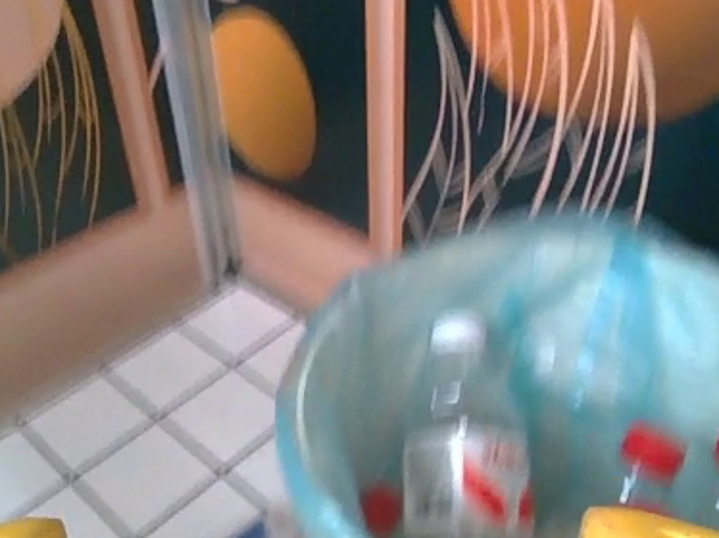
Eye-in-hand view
[request] depth from camera for the point at (454,98)
I need it in centimetres. Round it.
[reply] 62cm
[request] How far does the point at (433,333) lie from the point of view of this shot, in centimetres? Round it.
[reply] 45cm
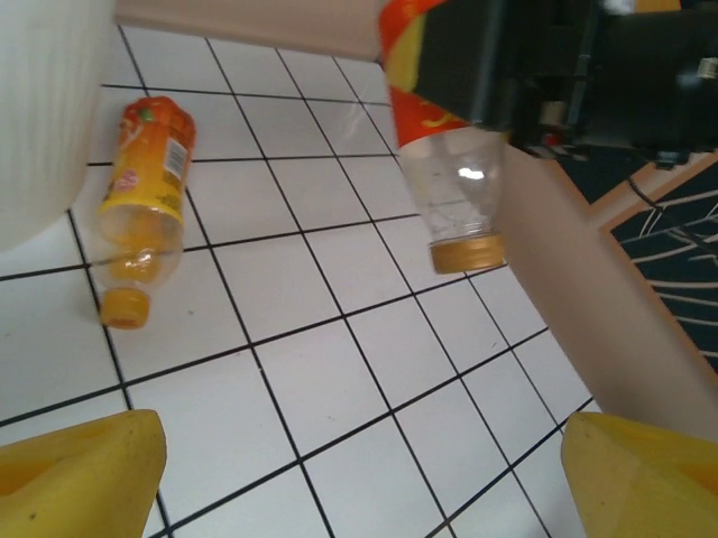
[request] depth from camera for the point at (677,408)
I need it in centimetres. Round it.
[reply] 55cm
[request] How far does the point at (629,35) lie from the point of view of this shot, in centimetres? Round it.
[reply] 18cm
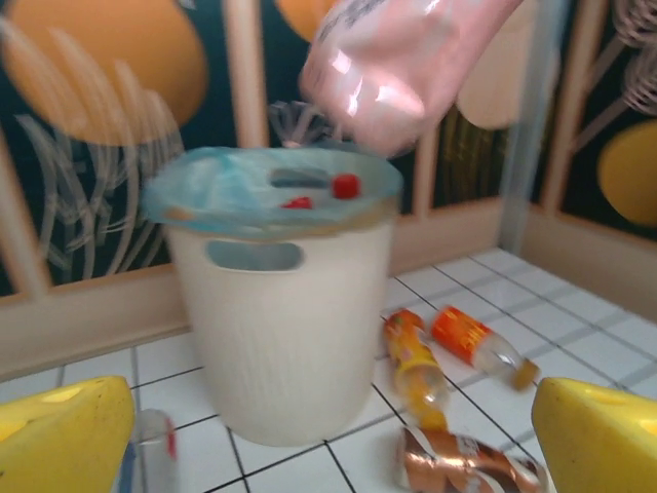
[request] depth from camera for the point at (324,150)
I need it in centimetres. Round it.
[reply] 55cm
[request] How far does the point at (549,39) lie from the point of view of this shot, in centimetres? Round it.
[reply] 80cm
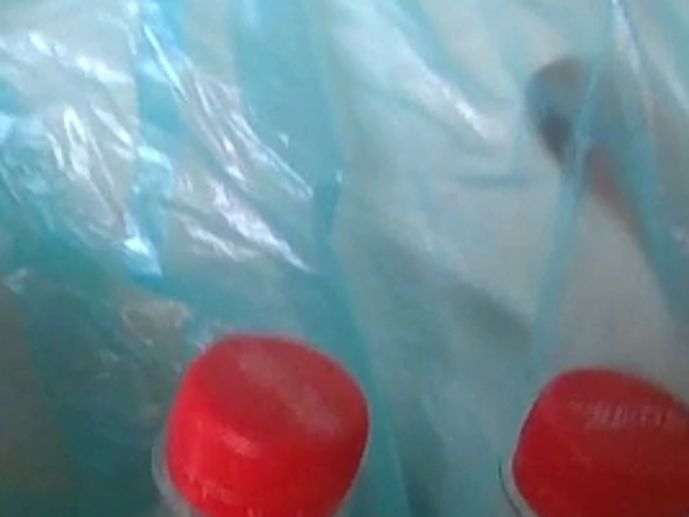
[request] depth from camera for the point at (160,253)
I need it in centimetres. Round it.
[reply] 22cm
[request] How far does the point at (554,448) lie from the point of view of this shot, in centimetres? Round it.
[reply] 17cm
